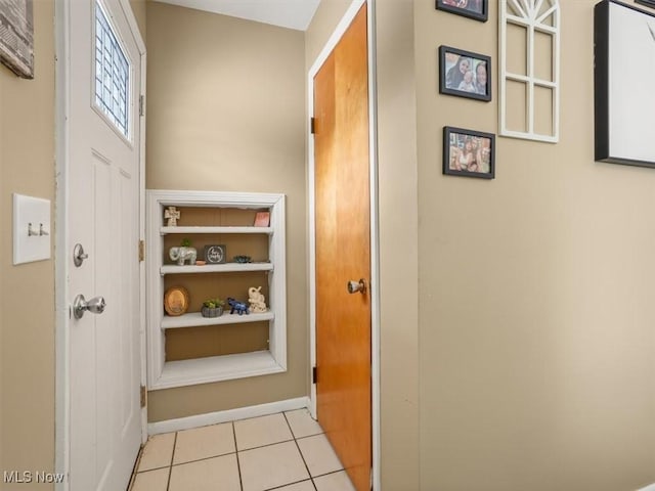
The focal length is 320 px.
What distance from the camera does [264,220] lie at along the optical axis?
2.14m

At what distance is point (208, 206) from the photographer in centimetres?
202

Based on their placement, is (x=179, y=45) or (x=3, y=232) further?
(x=179, y=45)

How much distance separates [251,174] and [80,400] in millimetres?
1443

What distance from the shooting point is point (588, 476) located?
49.6 inches

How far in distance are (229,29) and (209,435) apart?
97.5 inches

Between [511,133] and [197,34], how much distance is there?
1894mm

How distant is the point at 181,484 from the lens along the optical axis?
1494 millimetres

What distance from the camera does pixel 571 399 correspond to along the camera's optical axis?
122cm

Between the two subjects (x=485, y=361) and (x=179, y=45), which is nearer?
(x=485, y=361)

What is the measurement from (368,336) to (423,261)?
49cm

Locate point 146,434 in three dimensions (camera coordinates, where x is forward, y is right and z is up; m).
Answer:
(1.79, -1.01, -1.06)

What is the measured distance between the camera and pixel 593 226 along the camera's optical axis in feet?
4.10

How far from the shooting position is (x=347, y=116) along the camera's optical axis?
4.97 feet

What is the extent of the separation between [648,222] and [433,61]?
1.19 meters

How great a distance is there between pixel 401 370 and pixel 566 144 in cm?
104

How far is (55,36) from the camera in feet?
2.71

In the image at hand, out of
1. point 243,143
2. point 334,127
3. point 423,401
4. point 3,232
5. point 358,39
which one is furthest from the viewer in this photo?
point 243,143

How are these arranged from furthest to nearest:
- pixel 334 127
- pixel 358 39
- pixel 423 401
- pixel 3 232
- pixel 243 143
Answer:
1. pixel 243 143
2. pixel 334 127
3. pixel 358 39
4. pixel 423 401
5. pixel 3 232

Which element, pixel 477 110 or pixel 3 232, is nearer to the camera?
pixel 3 232

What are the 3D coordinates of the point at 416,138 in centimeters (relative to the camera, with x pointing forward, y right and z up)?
(100, 28, 34)

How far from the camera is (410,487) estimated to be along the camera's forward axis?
1069 millimetres

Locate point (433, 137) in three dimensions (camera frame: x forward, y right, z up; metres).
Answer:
(1.02, 0.34, 0.34)
